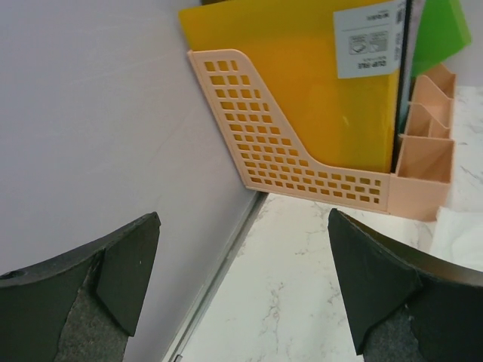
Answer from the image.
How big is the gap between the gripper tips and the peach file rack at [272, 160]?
33.5 cm
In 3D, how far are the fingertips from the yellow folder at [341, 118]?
26.8 cm
